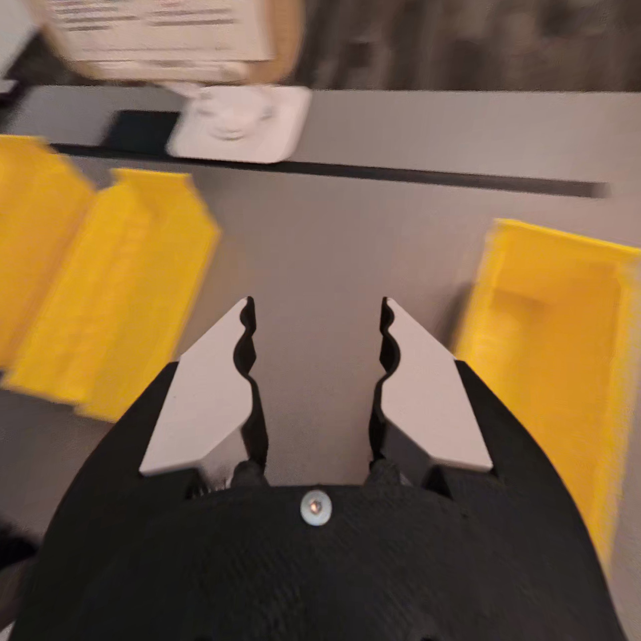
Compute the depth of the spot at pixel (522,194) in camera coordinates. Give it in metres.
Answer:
0.355 metres.
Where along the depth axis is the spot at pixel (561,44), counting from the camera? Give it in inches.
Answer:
51.0 inches.
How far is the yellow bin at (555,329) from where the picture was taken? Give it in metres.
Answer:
0.278 metres.
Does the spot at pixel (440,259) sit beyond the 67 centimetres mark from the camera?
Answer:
No.
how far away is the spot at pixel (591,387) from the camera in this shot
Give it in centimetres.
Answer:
21.2 centimetres.
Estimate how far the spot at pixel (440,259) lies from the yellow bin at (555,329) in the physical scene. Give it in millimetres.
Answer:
143 millimetres.
